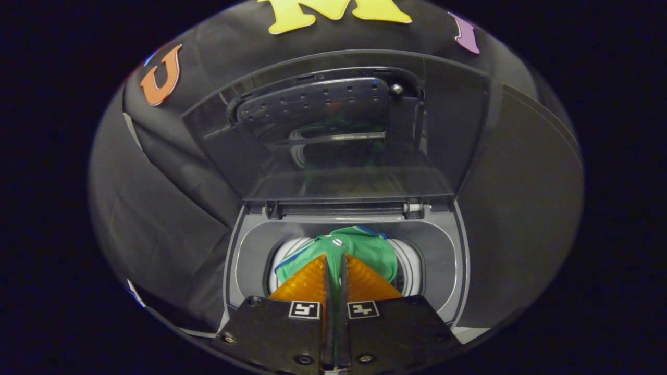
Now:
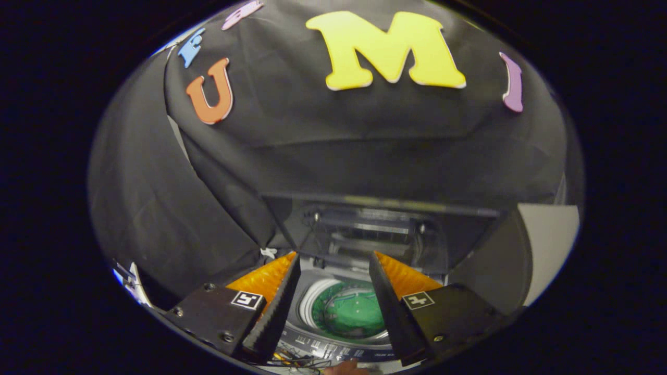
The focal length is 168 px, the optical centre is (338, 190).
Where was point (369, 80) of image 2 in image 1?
[312, 21]
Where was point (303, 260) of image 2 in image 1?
[254, 213]
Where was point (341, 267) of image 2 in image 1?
[306, 211]
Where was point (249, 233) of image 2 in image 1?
[215, 215]
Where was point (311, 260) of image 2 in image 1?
[264, 209]
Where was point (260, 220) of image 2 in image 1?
[222, 198]
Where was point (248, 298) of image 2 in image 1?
on the gripper
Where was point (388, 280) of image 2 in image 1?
on the gripper
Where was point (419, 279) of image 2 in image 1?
on the gripper
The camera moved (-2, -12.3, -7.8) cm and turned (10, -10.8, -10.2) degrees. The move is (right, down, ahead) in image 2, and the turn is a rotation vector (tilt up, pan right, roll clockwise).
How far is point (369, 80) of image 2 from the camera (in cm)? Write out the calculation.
Same point in image 1: (312, 21)
Lens distortion: too large to triangulate
Depth by eye ≈ 32.7 cm
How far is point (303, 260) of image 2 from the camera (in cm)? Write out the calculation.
Same point in image 1: (254, 213)
Lens distortion: too large to triangulate
Depth by eye ≈ 36.2 cm
